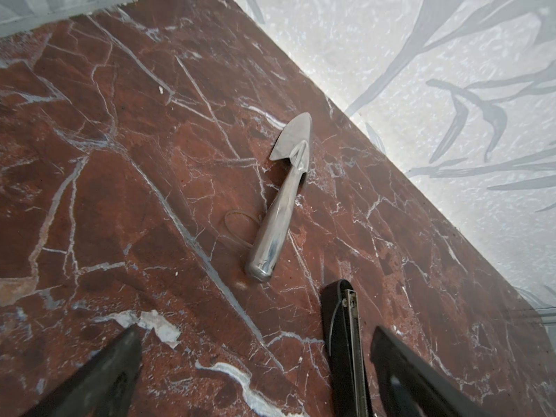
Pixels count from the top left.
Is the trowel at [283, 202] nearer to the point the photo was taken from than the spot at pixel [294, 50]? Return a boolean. True
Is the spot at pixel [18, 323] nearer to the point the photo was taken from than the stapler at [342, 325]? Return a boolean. True
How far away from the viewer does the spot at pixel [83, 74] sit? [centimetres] 19.2 cm
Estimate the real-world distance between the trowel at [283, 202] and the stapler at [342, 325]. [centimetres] 12.4 cm
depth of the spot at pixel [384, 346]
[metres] 0.089 m
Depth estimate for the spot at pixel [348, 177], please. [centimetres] 40.2 cm
